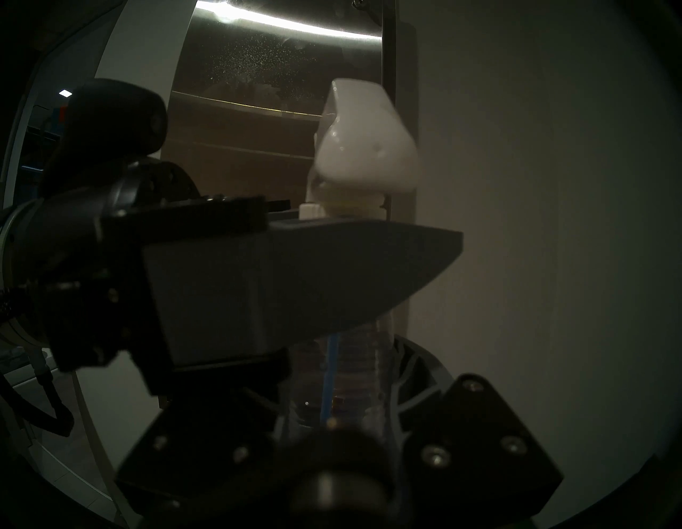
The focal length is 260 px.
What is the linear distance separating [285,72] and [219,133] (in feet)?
0.384

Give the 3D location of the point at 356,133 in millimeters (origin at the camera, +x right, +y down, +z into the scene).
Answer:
(7, -44, 86)

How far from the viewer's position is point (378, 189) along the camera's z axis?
0.089 m

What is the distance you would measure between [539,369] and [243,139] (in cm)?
53.0

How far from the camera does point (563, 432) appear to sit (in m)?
0.337

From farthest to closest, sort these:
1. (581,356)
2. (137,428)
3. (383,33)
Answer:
(137,428) > (581,356) > (383,33)

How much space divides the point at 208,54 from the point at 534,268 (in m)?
0.560

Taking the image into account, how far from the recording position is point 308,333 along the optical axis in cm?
6.2

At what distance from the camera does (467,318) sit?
353 millimetres

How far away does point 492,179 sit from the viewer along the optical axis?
0.344 meters

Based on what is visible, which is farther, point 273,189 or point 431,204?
point 431,204

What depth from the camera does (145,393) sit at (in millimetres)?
410

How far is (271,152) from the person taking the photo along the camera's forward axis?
31.5 cm

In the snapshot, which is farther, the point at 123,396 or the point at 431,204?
the point at 123,396

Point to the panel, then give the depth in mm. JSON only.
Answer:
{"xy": [250, 70], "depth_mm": 315}

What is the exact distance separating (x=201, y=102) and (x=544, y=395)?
0.662 m

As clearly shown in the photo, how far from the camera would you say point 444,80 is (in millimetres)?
346

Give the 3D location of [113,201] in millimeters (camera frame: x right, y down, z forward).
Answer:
(-71, -19, 73)
